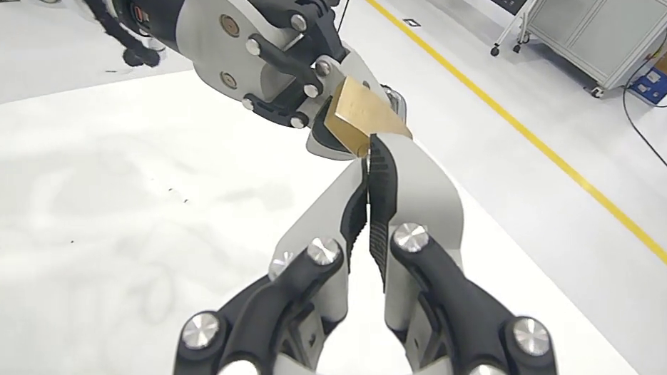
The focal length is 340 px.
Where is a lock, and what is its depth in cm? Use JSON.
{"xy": [364, 115], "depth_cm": 17.8}
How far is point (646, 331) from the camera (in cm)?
127.2
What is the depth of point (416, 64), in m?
2.281
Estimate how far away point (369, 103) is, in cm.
18.1
